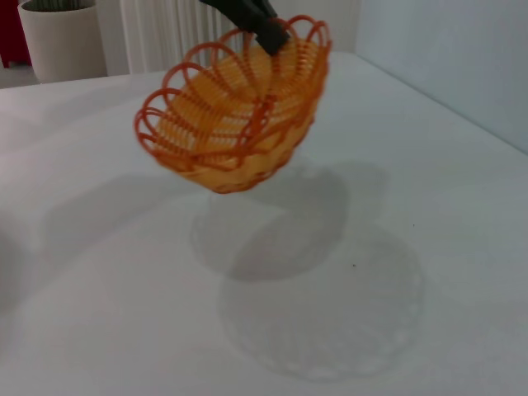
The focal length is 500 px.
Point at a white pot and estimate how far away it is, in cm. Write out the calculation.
Location: (64, 43)
Opposite edges: (28, 45), (100, 35)
Size in the image = sqrt((100 - 28)^2 + (45 - 35)^2) = 73 px
Real size ≈ 25.0 cm
Depth = focal length * real size / size in the image = 500 * 25.0 / 73 = 171.2 cm
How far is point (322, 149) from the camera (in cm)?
53.4
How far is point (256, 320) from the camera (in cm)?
32.8
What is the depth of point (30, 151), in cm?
53.1
